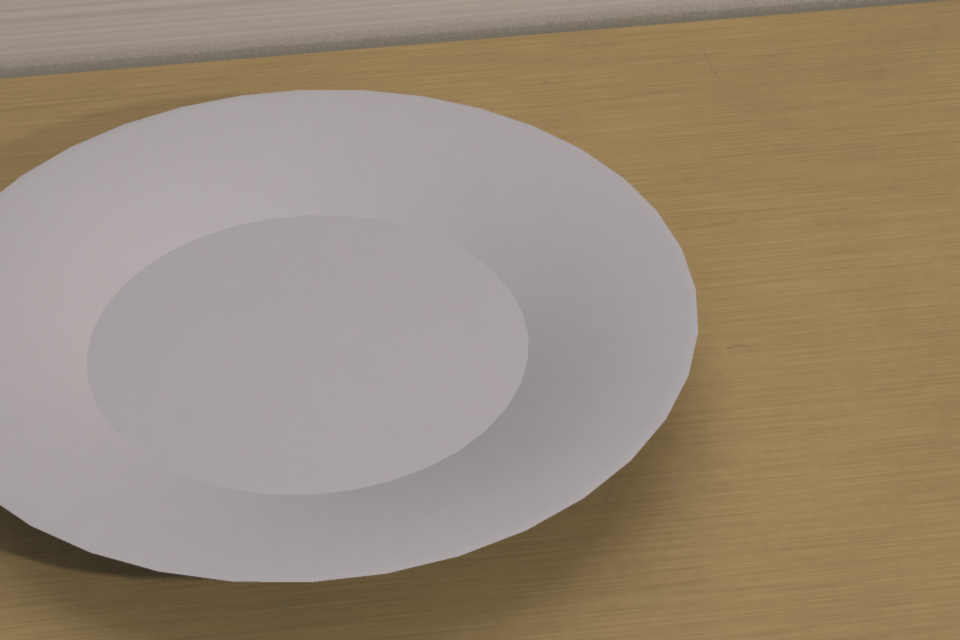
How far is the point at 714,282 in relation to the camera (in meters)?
0.698

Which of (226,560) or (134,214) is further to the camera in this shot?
(134,214)

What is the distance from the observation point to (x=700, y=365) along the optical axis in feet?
2.203

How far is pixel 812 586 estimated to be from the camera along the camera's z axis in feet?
1.999

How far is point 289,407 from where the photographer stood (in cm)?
65.5

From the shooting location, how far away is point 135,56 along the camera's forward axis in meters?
0.943

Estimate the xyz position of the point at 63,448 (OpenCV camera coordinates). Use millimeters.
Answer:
(-99, 31, 634)

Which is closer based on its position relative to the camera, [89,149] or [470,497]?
[470,497]

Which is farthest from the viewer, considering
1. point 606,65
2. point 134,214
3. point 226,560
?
point 606,65

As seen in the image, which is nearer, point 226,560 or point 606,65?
point 226,560

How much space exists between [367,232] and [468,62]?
92 millimetres

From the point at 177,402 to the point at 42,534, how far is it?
5.1 cm

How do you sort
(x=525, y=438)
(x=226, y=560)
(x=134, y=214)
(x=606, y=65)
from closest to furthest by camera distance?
(x=226, y=560)
(x=525, y=438)
(x=134, y=214)
(x=606, y=65)

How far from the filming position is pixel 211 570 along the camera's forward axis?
592mm

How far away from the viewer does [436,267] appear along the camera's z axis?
69.8 centimetres

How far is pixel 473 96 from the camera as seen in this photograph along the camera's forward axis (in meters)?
0.768

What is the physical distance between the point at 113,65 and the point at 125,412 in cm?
31.4

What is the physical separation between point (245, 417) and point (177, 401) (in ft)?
0.060

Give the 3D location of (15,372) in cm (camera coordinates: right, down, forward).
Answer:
(-11.5, 1.3, 65.6)

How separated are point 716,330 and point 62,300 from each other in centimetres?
16.8

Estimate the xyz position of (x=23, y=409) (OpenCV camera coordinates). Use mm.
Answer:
(-111, 22, 645)

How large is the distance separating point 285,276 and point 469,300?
0.049 metres

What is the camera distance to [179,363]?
0.669m
